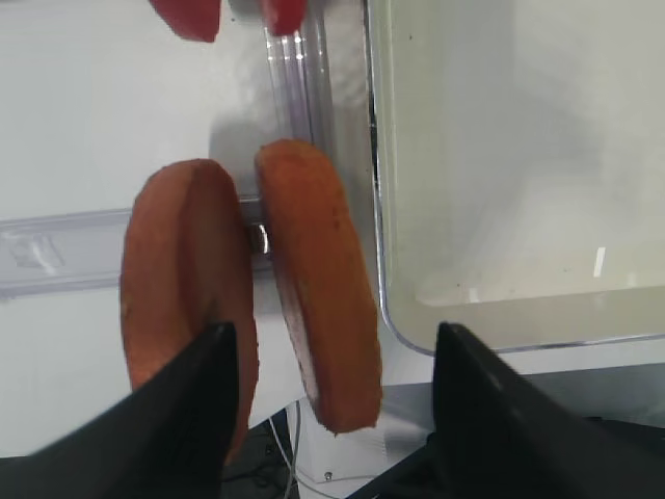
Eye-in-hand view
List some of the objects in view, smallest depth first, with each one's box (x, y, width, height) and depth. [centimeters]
1. orange sausage-shaped object: [256, 140, 126, 292], 12.2 cm
2. orange sausage-shaped object: [119, 159, 140, 294], 12.9 cm
3. clear plastic strip: [265, 0, 70, 160], 19.1 cm
4. beige plastic tray: [369, 0, 296, 350], 20.4 cm
5. clear plastic strip: [0, 198, 270, 101], 21.8 cm

